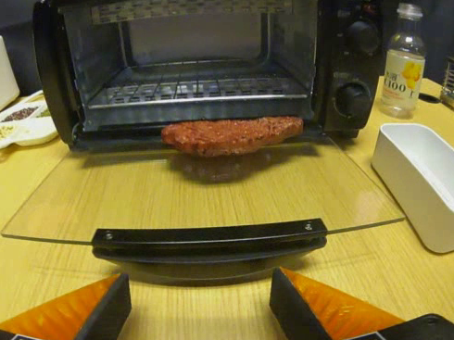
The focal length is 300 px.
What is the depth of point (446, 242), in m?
0.149
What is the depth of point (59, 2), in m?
0.208
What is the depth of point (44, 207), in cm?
23.9
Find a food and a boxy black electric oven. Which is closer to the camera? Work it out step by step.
Food: at (199, 137), depth ≈ 25.4 cm
Boxy black electric oven: at (294, 66), depth ≈ 32.4 cm
Depths: 25.4 < 32.4
Answer: food
